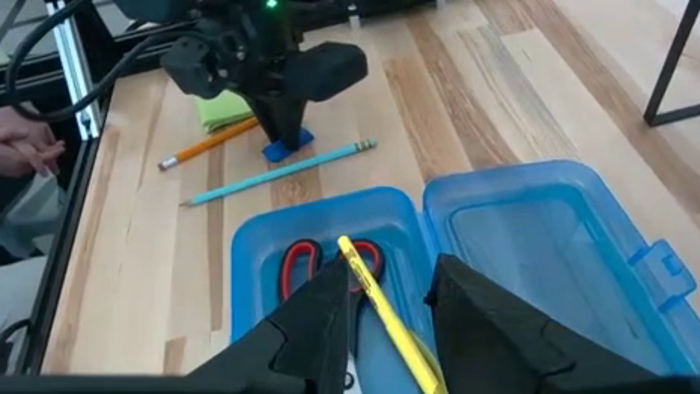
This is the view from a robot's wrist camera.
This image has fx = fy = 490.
Say the depth of the point at (258, 358).
Answer:
6.1 centimetres
Please determine how far apart the point at (158, 263) and the point at (494, 83) are.
Answer:
35.9 centimetres
Estimate how far from the lens the point at (494, 83) is.
Answer:
48.8 centimetres
From where this photo was taken, how far away is the point at (220, 125)?
Answer:
51.1 centimetres
Ranking the point at (2, 269) and the point at (158, 263) by distance from the camera, which comes out farther?
Answer:
the point at (2, 269)
